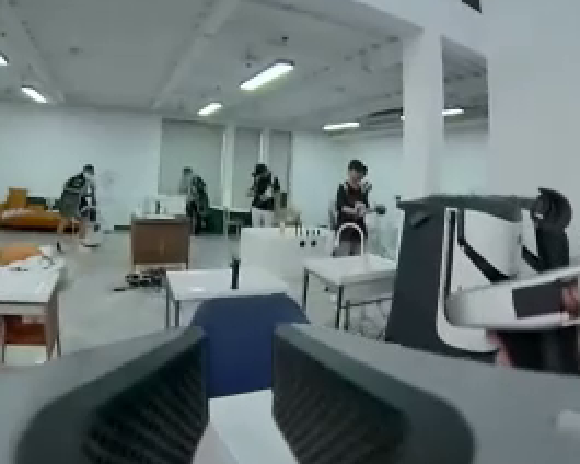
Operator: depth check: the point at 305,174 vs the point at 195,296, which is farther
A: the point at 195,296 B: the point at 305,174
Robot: B
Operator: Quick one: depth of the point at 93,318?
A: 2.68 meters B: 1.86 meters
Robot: A
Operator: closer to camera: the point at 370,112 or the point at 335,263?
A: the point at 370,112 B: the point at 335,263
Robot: B
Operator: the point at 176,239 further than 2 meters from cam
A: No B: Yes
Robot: B
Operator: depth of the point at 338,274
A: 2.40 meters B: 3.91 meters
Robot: A
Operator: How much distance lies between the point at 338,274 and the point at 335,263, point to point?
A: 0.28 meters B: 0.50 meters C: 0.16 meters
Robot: A
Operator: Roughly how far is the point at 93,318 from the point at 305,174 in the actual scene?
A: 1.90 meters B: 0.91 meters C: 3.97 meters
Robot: C
